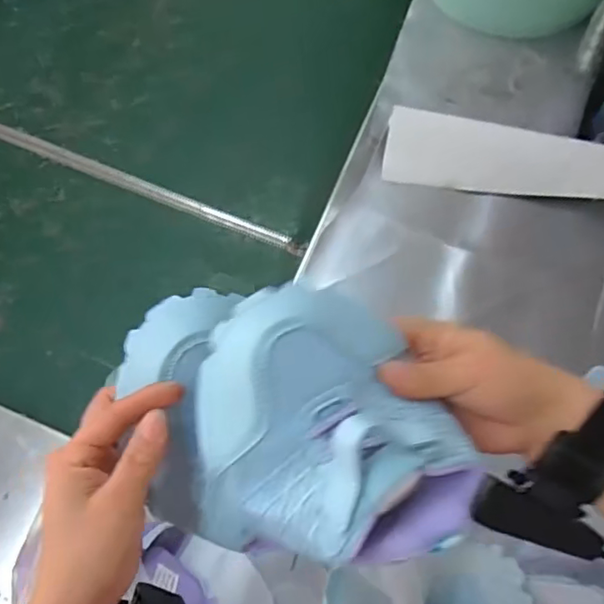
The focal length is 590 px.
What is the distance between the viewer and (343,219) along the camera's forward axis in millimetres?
718

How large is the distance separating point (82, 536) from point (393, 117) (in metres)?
0.63

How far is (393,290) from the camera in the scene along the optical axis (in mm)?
686

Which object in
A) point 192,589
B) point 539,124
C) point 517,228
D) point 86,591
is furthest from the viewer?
point 539,124

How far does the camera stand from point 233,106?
841 millimetres

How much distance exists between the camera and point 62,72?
823mm

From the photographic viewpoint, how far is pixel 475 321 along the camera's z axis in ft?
2.22

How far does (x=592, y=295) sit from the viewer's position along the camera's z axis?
69.5 centimetres

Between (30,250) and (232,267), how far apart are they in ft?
0.83

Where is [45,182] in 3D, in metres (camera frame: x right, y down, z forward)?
(-0.335, -0.153, 0.746)

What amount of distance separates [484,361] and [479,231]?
413 mm

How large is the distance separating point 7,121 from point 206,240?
1.103 feet

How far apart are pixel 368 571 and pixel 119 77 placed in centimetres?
72.2

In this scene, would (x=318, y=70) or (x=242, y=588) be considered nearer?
(x=242, y=588)

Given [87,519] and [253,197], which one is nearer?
[87,519]

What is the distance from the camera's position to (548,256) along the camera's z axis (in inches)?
28.46

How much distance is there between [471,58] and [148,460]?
758 mm

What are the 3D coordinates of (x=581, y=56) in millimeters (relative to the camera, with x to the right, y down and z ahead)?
(358, -316, 877)

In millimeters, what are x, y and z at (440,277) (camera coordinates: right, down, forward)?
(152, -23, 700)

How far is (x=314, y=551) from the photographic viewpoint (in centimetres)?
27.5

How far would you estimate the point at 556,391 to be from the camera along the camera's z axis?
1.105 feet

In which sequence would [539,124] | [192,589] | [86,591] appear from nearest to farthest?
[86,591], [192,589], [539,124]

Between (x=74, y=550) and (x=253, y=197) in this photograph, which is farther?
(x=253, y=197)
